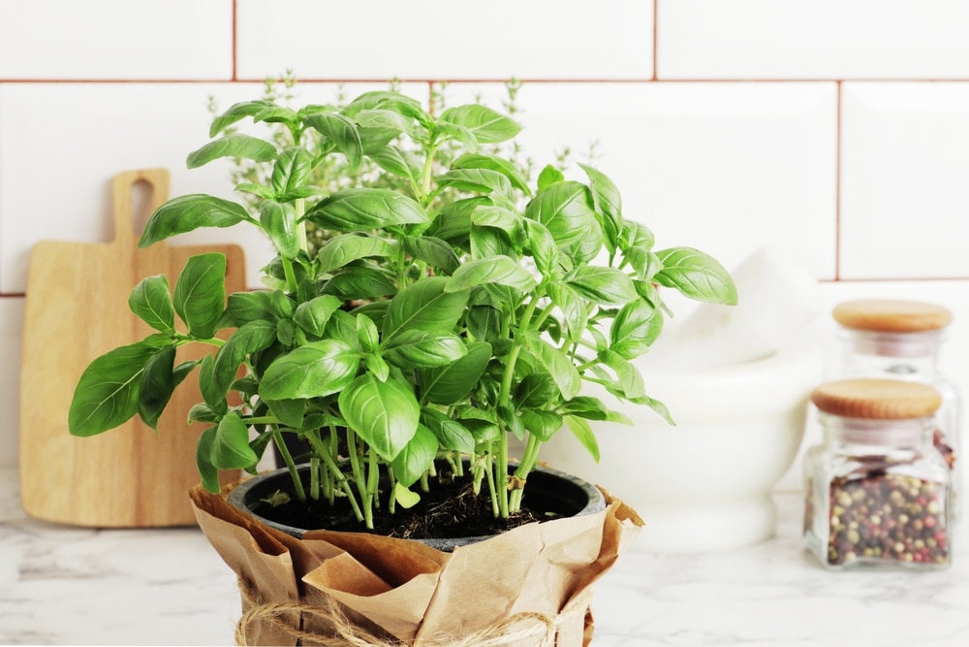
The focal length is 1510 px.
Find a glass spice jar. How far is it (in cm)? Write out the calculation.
Position in the image: (904, 360)
Endpoints: (865, 300), (960, 515)
Apparent size = √((960 - 865)² + (515 - 300)²) = 235 px
Real size ≈ 10.9 cm
Distance from the camera = focal length × real size / apparent size = 1510 × 10.9 / 235 = 70.0 cm
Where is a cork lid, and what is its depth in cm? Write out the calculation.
Position in the image: (877, 399)
Endpoints: (811, 397), (941, 401)
Apparent size = √((941 - 811)² + (401 - 397)²) = 130 px
Real size ≈ 5.4 cm
Distance from the camera = focal length × real size / apparent size = 1510 × 5.4 / 130 = 62.7 cm
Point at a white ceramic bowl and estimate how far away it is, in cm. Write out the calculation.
Position in the image: (703, 449)
Endpoints: (614, 494), (822, 377)
Apparent size = √((822 - 614)² + (494 - 377)²) = 239 px
Real size ≈ 10.1 cm
Distance from the camera = focal length × real size / apparent size = 1510 × 10.1 / 239 = 63.8 cm
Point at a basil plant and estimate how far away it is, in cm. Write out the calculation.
Position in the image: (398, 305)
Endpoints: (88, 368), (728, 275)
Apparent size = √((728 - 88)² + (368 - 275)²) = 647 px
Real size ≈ 20.1 cm
Distance from the camera = focal length × real size / apparent size = 1510 × 20.1 / 647 = 46.9 cm
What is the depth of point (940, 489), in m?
0.631
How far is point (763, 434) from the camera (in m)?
0.644
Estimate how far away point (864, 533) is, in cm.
63.2
